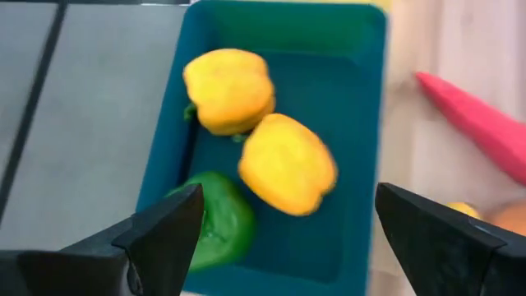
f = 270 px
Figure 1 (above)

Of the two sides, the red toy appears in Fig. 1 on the right.
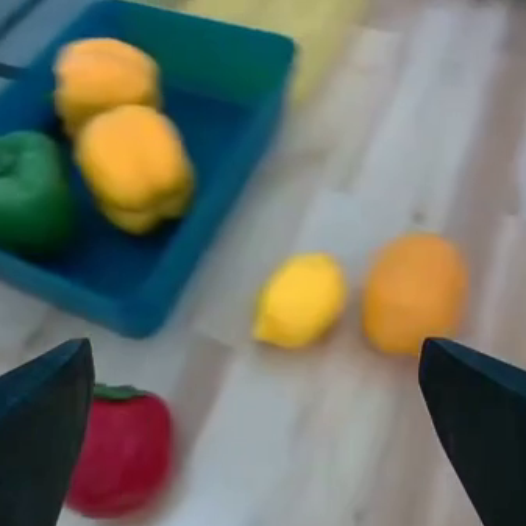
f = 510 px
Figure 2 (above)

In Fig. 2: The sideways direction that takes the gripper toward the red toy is left.
